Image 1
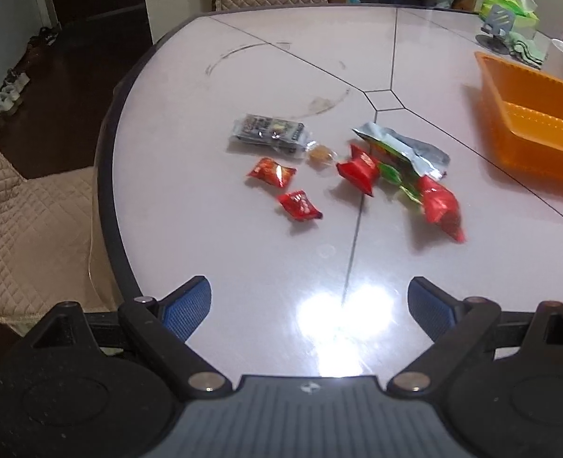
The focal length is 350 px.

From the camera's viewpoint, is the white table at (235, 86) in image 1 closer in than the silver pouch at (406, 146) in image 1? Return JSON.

{"result": false}

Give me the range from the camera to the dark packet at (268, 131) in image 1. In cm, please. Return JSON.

{"result_cm": 37.3}

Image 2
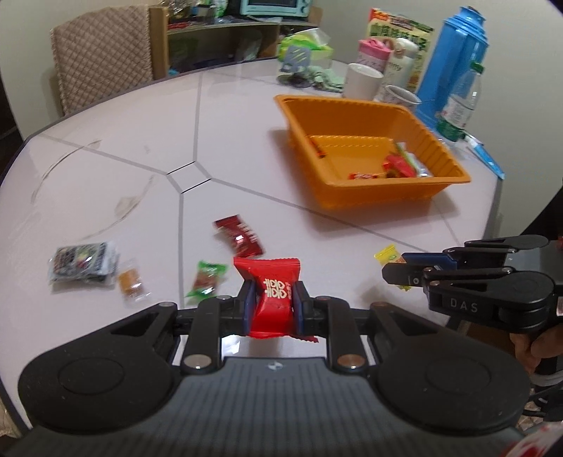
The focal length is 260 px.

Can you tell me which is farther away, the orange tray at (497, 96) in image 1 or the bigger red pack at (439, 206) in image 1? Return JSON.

{"result": "orange tray"}

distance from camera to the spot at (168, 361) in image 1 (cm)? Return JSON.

{"result_cm": 7.0}

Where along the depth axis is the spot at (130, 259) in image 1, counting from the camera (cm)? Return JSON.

{"result_cm": 31.3}

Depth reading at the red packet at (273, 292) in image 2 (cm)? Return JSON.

{"result_cm": 14.5}

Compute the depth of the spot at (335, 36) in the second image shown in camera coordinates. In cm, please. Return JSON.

{"result_cm": 117.1}

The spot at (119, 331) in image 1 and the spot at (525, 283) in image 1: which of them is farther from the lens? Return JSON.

{"result": "spot at (525, 283) in image 1"}

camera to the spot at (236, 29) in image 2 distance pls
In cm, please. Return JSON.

{"result_cm": 119.4}

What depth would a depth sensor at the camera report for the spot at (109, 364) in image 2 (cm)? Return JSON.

{"result_cm": 5.1}

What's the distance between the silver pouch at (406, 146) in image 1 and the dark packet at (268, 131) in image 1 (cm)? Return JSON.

{"result_cm": 15.2}

